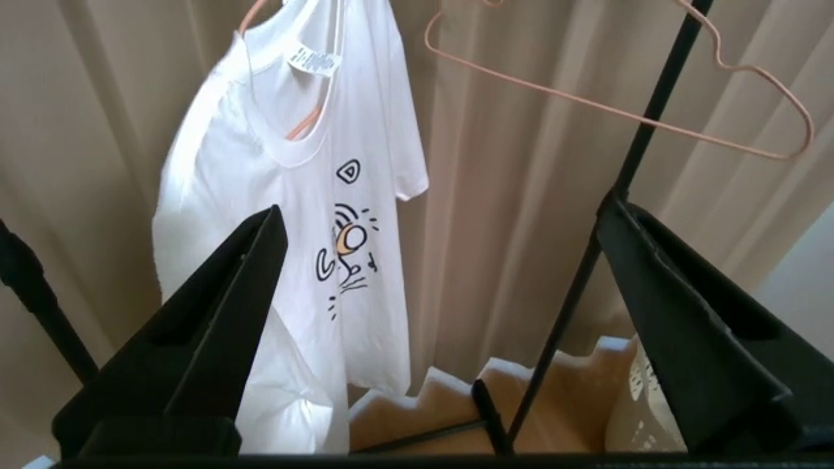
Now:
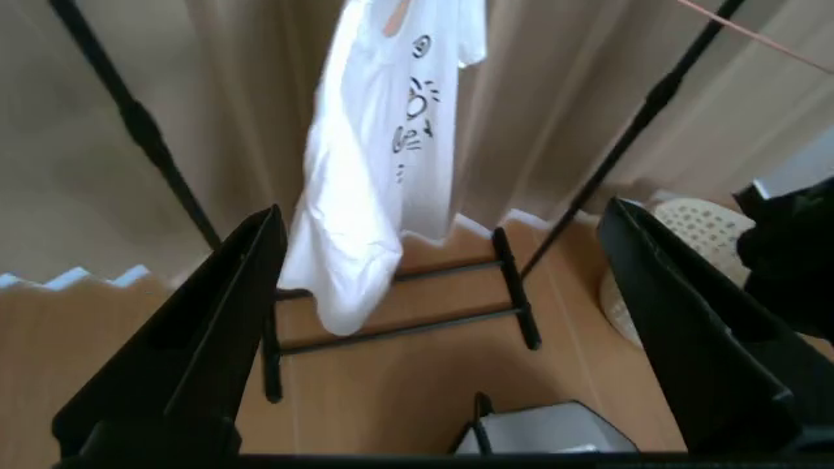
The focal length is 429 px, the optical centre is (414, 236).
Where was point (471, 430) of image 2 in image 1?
out of view
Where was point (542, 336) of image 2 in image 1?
out of view
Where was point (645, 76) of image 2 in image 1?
[595, 203]
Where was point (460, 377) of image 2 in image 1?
out of view
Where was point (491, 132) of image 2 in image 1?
[452, 272]
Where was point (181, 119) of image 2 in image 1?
[102, 269]
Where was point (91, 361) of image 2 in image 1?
out of view
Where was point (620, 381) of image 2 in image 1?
out of view
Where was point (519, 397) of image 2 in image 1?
out of view
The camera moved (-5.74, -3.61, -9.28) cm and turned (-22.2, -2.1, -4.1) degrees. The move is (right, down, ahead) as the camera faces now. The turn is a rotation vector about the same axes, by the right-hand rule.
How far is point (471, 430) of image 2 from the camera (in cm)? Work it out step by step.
Same point in image 1: out of view, so can't triangulate
Estimated depth ≈ 89.2 cm
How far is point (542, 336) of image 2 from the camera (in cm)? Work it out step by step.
Same point in image 1: out of view, so can't triangulate
Estimated depth ≈ 126.1 cm
